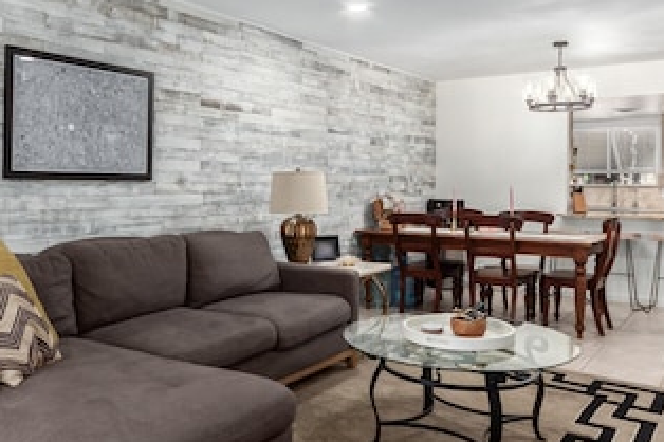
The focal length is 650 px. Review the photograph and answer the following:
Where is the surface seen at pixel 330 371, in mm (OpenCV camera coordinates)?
(-20, 907, 4052)

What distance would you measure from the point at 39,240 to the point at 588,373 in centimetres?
330

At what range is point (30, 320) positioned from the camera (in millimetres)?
2392

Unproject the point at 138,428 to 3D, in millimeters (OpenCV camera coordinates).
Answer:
(-548, 577, 1830)

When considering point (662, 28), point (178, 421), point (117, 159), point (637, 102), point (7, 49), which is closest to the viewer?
point (178, 421)

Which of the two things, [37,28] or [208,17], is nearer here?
[37,28]

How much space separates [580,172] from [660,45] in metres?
2.09

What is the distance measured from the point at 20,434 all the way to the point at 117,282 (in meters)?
1.51

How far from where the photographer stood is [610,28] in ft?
16.0

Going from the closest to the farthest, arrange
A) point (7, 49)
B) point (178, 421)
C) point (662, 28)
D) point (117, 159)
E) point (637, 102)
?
point (178, 421)
point (7, 49)
point (117, 159)
point (662, 28)
point (637, 102)

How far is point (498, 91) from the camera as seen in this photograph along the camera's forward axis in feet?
23.2

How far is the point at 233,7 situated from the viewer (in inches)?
166

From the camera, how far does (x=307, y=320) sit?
360 cm

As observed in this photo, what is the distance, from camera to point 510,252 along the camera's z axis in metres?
5.25

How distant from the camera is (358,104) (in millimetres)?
5987

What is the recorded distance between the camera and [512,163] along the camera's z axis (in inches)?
278

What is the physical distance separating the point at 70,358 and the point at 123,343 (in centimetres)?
40

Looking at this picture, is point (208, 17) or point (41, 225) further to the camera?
point (208, 17)

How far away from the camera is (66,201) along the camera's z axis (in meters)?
3.41

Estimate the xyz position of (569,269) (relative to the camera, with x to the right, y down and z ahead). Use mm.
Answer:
(2360, 466, 6755)

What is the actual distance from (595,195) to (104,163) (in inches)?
218

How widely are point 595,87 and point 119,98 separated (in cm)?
435
